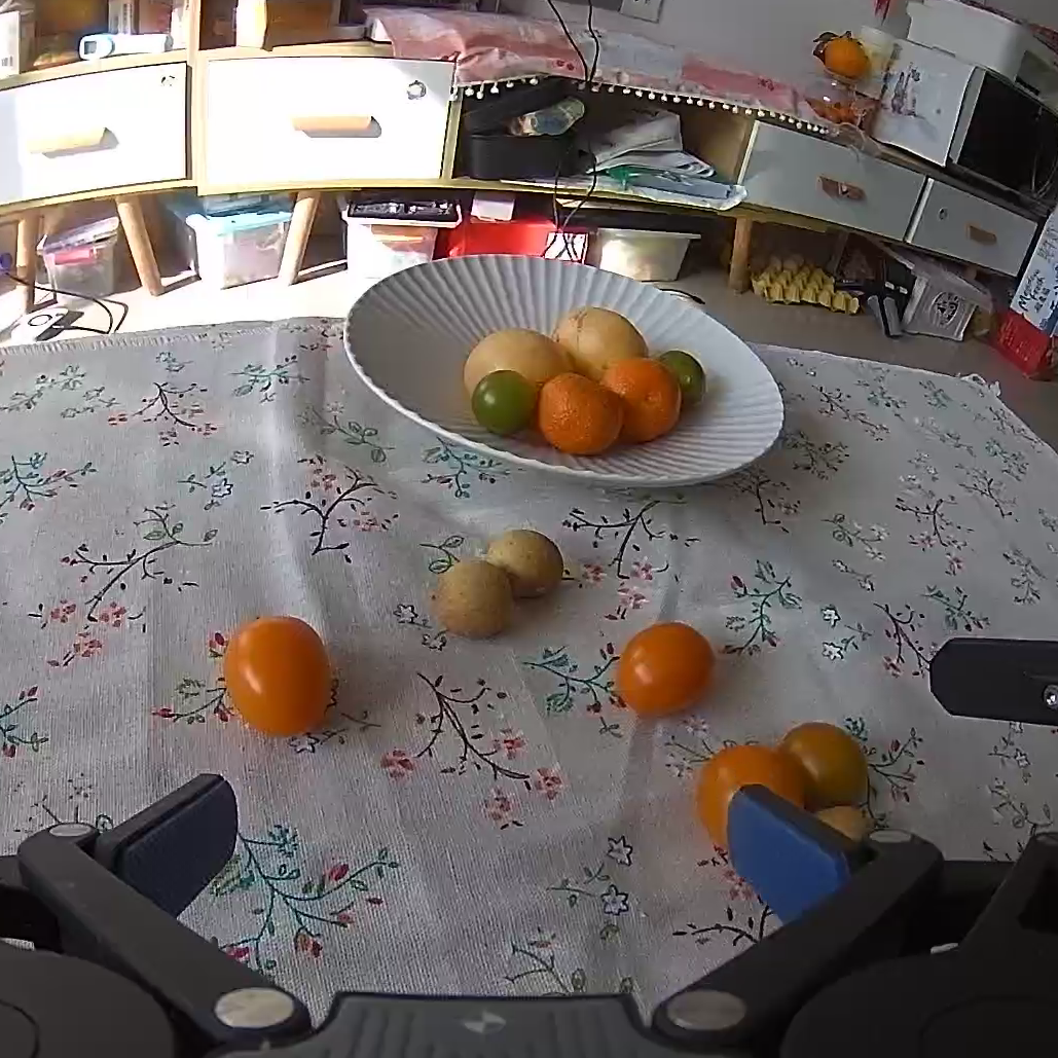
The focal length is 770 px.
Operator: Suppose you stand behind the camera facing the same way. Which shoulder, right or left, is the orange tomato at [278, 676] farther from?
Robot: right
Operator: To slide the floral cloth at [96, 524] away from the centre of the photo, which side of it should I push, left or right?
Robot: right
